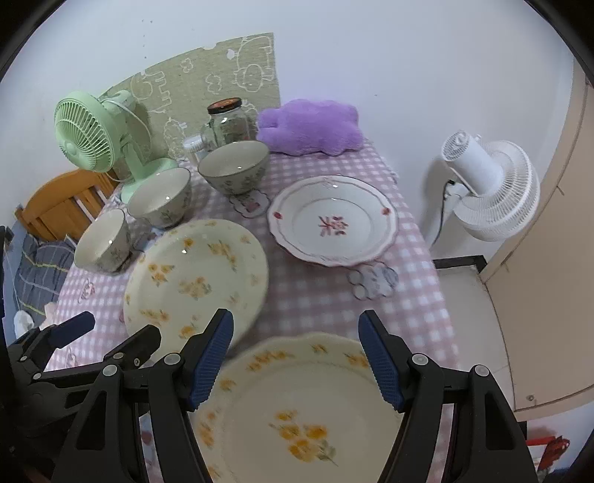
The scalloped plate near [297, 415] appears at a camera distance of 17.5 cm.
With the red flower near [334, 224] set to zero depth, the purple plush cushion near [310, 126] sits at 8.4 cm.
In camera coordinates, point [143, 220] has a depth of 29.9 cm.
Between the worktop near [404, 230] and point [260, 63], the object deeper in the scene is point [260, 63].
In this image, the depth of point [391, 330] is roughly 23.1 cm.
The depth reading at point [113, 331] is 24.9 cm.
